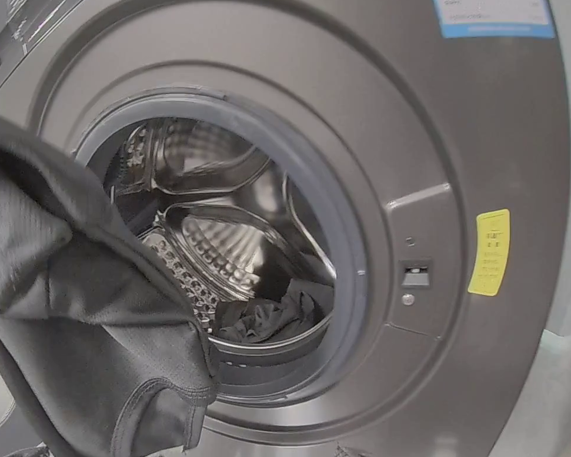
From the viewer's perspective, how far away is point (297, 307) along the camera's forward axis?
1.526ft

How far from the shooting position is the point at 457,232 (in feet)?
0.631

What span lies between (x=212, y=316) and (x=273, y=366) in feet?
0.756

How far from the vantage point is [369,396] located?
260 millimetres

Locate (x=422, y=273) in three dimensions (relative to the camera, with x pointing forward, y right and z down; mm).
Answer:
(211, 94, 27)

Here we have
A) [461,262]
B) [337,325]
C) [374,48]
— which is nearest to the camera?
[374,48]

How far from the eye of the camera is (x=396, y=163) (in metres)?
0.194

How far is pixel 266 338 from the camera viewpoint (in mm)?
440

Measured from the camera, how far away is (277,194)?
523mm

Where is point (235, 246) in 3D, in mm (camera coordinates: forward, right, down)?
(614, -98, 34)

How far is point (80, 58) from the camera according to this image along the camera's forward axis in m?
0.216

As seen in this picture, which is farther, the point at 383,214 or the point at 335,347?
the point at 335,347

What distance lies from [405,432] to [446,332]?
0.117 m

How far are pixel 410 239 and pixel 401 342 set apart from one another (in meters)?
0.083

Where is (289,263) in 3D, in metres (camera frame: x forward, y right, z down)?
(0.567, 0.007, 0.062)

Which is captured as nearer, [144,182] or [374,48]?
[374,48]

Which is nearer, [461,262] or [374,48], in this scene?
[374,48]

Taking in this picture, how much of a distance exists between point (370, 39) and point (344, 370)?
9.51 inches

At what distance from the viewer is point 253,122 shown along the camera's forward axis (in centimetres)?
20.3

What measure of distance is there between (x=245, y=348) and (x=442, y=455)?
26.2 cm

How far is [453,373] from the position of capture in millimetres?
219

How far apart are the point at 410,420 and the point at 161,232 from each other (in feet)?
1.822

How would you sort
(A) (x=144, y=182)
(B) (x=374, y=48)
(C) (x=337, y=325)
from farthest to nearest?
(A) (x=144, y=182) > (C) (x=337, y=325) > (B) (x=374, y=48)
